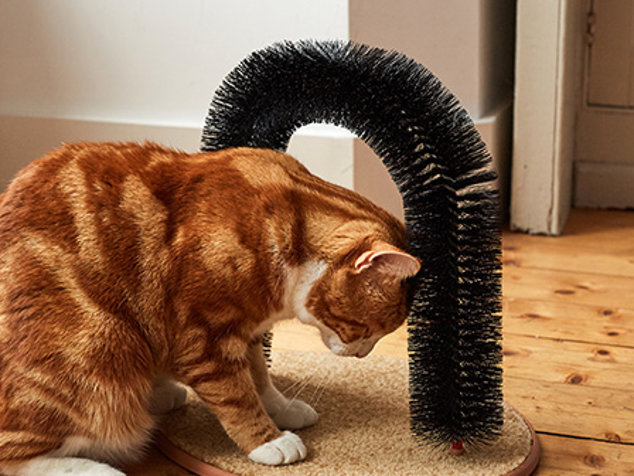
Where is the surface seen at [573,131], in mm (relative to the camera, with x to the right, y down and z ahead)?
(562, -233, 2510)

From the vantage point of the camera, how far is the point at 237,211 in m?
1.33

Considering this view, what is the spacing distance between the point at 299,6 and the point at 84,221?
43.5 inches

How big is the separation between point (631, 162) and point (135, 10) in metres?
1.13

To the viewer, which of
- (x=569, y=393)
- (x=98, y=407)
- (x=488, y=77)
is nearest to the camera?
(x=98, y=407)

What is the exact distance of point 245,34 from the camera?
2365 millimetres

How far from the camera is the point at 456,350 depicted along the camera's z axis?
1.33 m

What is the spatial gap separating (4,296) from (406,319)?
20.5 inches

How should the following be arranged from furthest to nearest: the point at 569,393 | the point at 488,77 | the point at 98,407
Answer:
the point at 488,77 > the point at 569,393 > the point at 98,407

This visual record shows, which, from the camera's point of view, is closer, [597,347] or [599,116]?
[597,347]

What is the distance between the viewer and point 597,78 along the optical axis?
2.49 meters

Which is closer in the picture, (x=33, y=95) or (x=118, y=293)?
(x=118, y=293)

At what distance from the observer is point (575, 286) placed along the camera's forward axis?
2.06 meters

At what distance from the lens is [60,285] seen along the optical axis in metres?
1.32

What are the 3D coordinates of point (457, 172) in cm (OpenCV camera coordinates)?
(16, -8, 131)

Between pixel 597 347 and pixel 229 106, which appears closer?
pixel 229 106

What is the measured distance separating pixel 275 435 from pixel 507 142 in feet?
3.87

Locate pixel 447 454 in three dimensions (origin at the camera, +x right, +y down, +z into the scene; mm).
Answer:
(163, 269, 1409)

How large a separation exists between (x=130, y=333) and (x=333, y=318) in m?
0.24

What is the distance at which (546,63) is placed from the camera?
7.43 ft

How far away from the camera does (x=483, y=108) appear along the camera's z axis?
229 centimetres

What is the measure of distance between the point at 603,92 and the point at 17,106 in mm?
1296

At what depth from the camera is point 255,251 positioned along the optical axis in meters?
1.32
